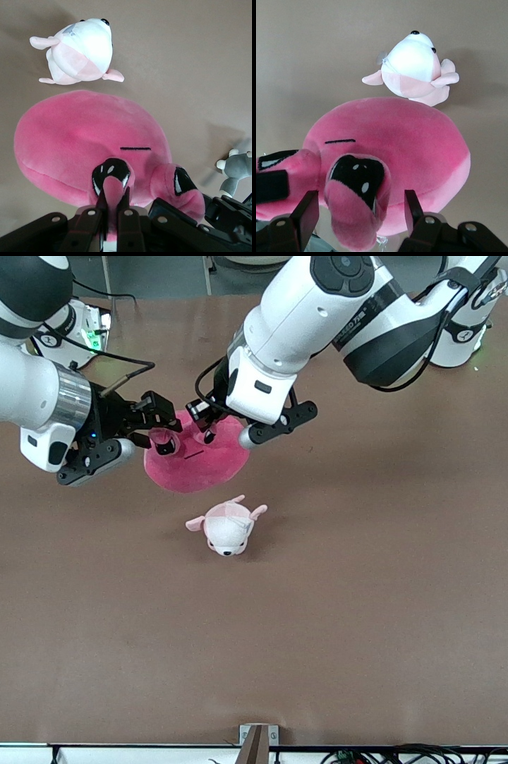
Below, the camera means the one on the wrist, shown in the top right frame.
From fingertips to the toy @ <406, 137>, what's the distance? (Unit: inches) 2.4
